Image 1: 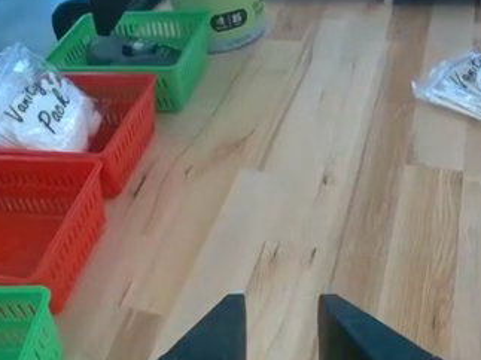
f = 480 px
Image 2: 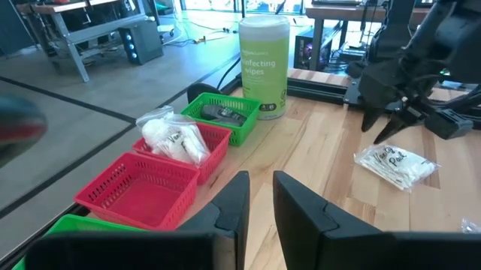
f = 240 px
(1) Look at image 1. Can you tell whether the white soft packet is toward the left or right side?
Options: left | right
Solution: left
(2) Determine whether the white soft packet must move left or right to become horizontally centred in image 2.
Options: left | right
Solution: left
